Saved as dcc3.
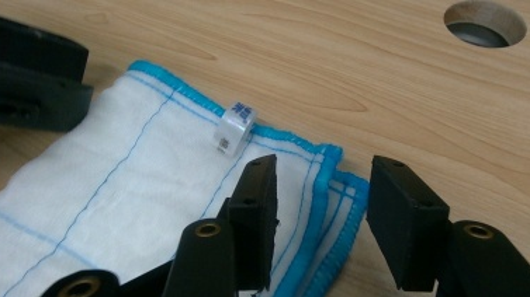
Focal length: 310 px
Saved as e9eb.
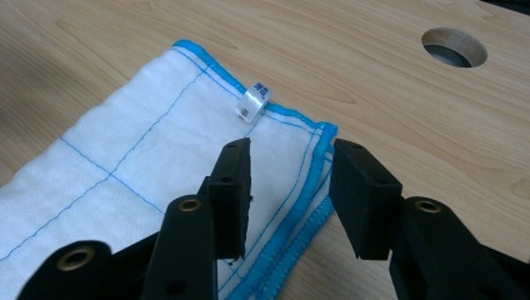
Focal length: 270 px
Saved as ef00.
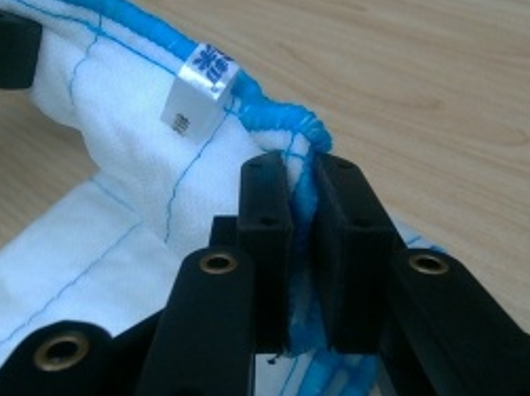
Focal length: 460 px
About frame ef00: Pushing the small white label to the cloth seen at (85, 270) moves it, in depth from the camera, farther
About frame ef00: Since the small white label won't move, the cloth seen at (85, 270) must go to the right in the image to meet it.
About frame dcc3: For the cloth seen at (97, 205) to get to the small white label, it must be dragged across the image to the right.
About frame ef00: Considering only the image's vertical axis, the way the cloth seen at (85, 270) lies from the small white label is down.
